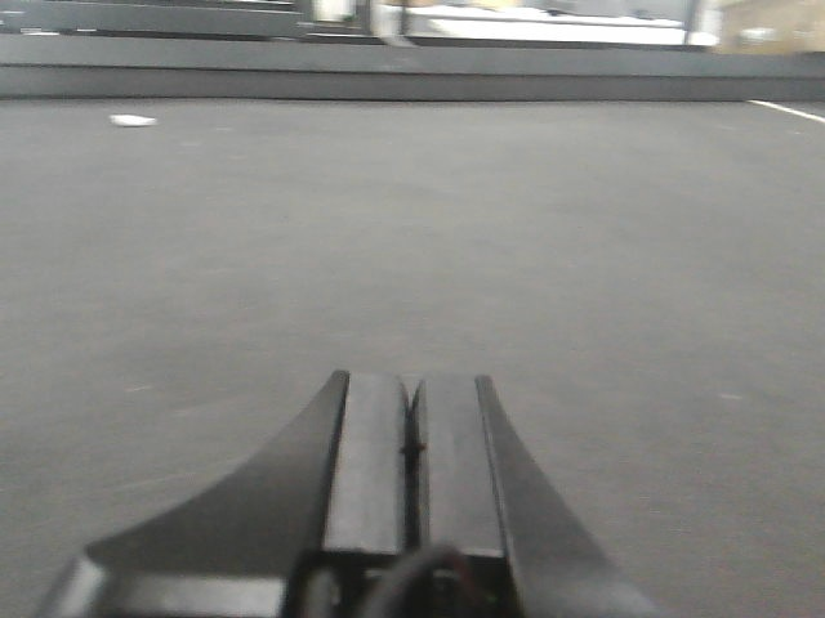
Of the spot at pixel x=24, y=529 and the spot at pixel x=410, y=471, the spot at pixel x=410, y=471 is higher.
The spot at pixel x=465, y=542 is 13.9 cm above the table.
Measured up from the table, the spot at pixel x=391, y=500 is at 13.6 cm.
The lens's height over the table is 19.9 cm.
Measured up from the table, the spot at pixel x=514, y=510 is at 13.8 cm.
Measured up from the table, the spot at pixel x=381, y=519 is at 13.6 cm.
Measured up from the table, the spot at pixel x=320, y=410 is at 13.2 cm.
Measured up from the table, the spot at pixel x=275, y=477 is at 13.8 cm.
